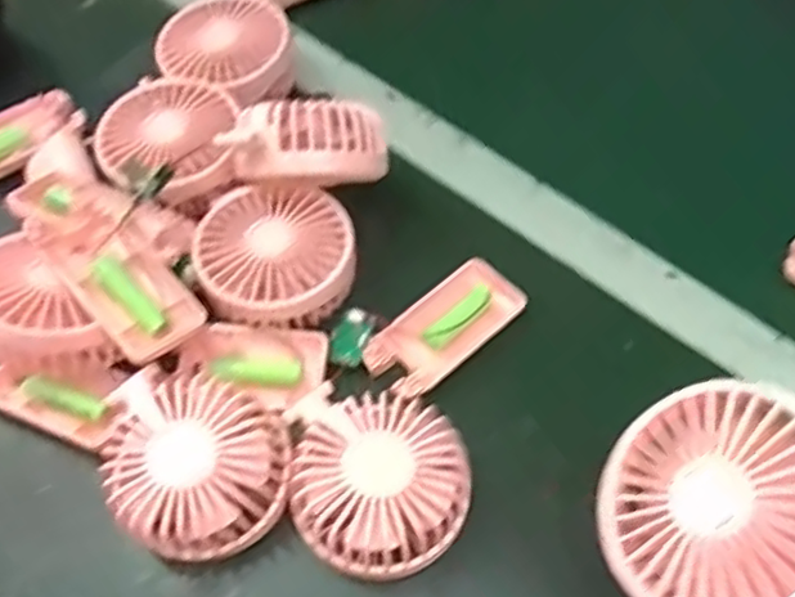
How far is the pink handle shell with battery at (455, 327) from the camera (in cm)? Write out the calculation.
Opposite edges: (373, 376), (497, 270)
Real size ~ 9.4 cm
Apparent size = sqrt((497 - 373)**2 + (376 - 270)**2) = 163 px
Focal length ~ 790 px
Depth = focal length * real size / apparent size = 790 * 9.4 / 163 = 45.6 cm
